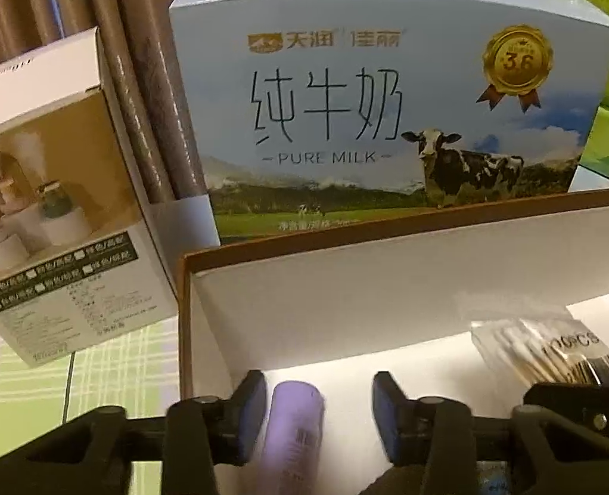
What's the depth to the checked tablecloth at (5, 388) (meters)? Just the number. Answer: 0.273
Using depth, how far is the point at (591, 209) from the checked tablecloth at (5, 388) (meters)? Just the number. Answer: 0.424
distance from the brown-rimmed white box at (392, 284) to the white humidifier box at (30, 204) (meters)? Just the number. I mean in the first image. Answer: 0.204
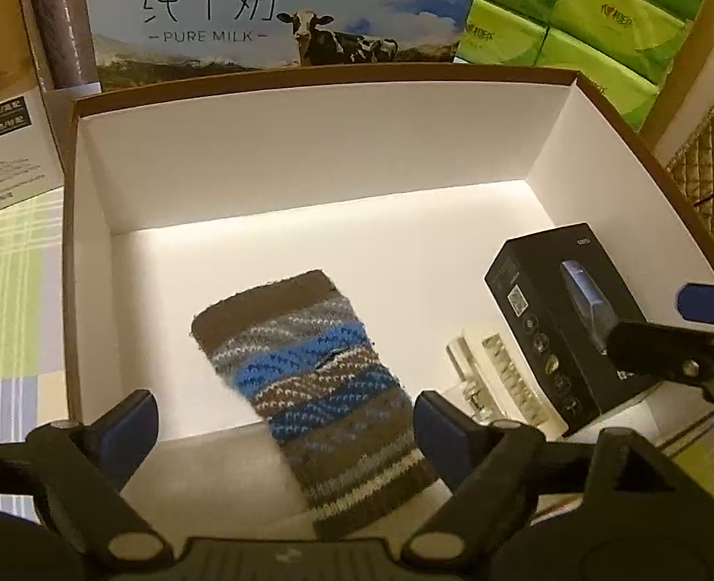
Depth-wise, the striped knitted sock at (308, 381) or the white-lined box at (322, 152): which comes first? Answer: striped knitted sock
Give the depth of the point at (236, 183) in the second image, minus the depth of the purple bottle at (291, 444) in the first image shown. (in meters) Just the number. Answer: 0.102
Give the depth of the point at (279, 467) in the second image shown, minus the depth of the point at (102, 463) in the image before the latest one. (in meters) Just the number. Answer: 0.196
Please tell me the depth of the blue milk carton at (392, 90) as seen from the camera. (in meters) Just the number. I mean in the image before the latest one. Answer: 0.251
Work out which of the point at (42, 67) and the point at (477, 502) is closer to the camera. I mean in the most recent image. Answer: point at (477, 502)
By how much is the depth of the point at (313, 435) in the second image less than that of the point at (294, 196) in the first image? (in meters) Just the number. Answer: 0.067
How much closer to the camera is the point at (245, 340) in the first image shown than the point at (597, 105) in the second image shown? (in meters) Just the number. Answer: 0.076
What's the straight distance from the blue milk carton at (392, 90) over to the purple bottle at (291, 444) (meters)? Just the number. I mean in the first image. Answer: 0.209
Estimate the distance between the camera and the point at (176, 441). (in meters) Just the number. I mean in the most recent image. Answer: 0.260
